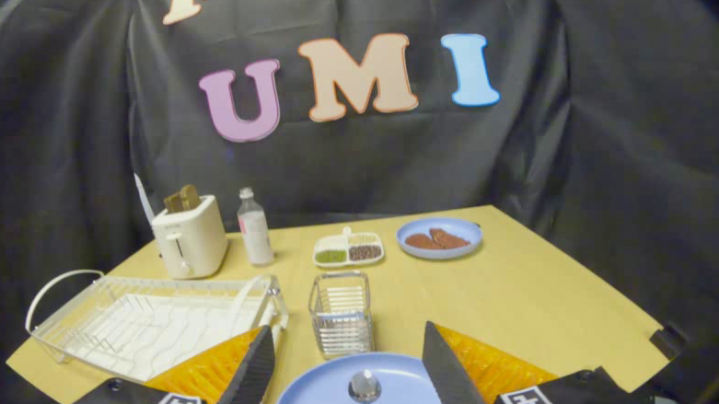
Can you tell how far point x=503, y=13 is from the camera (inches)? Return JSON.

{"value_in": 32.8}

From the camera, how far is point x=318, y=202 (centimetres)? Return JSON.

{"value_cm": 101.5}

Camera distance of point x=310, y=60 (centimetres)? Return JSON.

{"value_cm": 88.9}

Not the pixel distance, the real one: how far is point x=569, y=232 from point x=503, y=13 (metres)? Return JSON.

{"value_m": 1.000}

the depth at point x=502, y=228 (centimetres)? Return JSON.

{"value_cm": 71.3}

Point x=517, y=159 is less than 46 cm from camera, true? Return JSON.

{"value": false}

